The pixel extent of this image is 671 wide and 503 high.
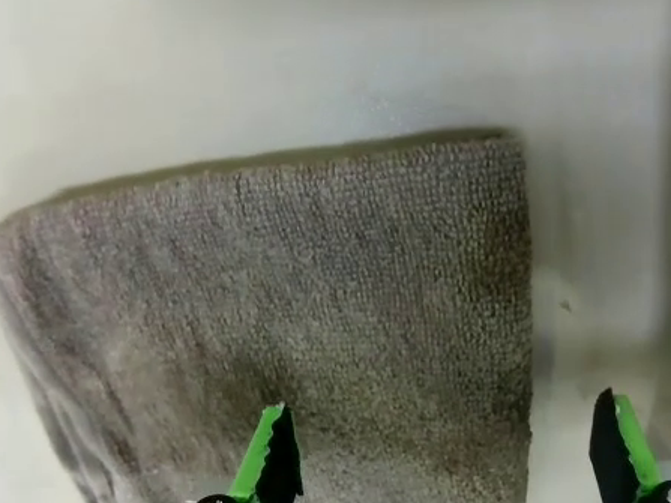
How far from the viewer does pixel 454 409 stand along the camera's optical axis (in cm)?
14.2

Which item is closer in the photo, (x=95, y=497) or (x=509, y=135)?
(x=509, y=135)

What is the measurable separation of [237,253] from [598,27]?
10.4 cm

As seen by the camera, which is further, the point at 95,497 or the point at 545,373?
the point at 95,497

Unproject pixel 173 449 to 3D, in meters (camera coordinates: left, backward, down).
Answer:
(0.053, -0.166, 0.065)

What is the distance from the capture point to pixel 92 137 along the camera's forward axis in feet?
0.470

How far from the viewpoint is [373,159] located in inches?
4.84

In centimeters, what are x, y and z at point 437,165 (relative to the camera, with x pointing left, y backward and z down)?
(-2.3, -12.0, -1.9)

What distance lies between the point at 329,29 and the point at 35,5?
89 mm

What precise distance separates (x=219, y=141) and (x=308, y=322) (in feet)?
0.170

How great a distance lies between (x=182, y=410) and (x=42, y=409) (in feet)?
0.213

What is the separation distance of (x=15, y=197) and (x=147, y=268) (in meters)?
0.058

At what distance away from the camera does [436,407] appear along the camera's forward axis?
0.469 ft

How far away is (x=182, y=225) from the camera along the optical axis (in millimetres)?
137

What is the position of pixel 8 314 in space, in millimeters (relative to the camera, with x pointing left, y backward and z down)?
(109, -160, 21)

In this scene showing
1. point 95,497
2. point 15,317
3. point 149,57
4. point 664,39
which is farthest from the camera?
point 95,497

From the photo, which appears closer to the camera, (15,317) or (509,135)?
(509,135)

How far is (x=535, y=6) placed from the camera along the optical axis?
0.111 m

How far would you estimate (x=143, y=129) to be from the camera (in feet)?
0.458

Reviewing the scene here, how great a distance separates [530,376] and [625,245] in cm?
4.3

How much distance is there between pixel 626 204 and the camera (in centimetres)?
12.2

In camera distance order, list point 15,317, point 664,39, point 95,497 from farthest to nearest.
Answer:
1. point 95,497
2. point 15,317
3. point 664,39

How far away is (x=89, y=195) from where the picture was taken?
0.142 meters
